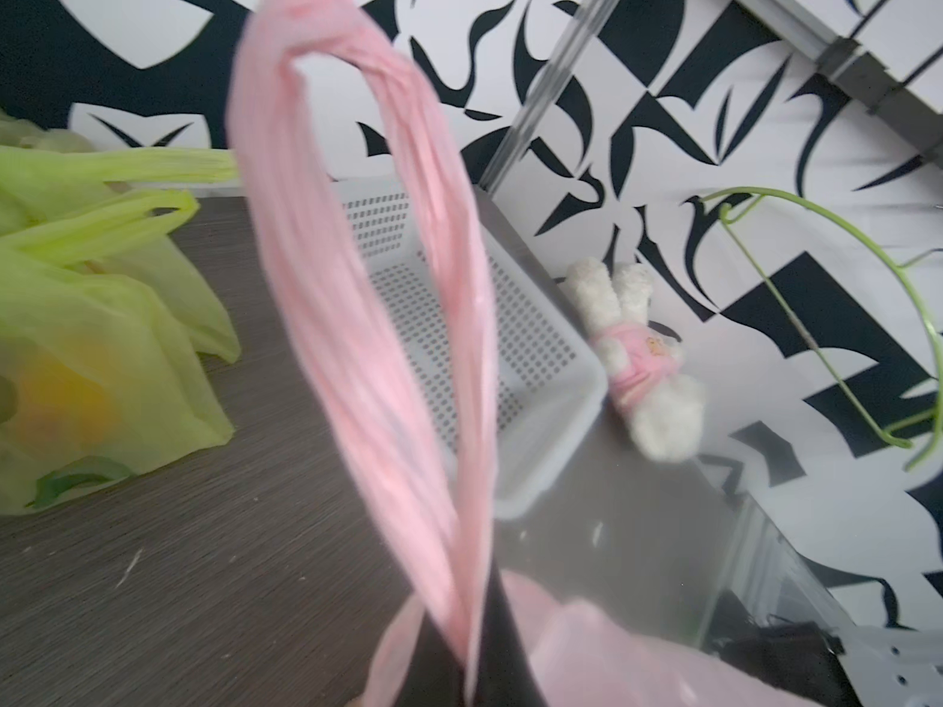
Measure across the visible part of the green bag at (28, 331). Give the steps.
Actual span ≈ 14.8 cm
Edges: (13, 233), (56, 502)
Apparent span = √((56 - 13)² + (502 - 233)²) = 272 px
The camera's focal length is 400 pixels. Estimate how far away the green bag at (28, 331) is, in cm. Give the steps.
Depth = focal length · actual span / apparent span = 400 · 14.8 / 272 = 21.8 cm
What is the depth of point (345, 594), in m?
0.327
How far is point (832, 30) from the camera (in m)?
0.482
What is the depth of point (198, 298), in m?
0.318
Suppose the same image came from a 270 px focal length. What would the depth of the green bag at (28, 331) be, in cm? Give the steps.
Depth = focal length · actual span / apparent span = 270 · 14.8 / 272 = 14.7 cm
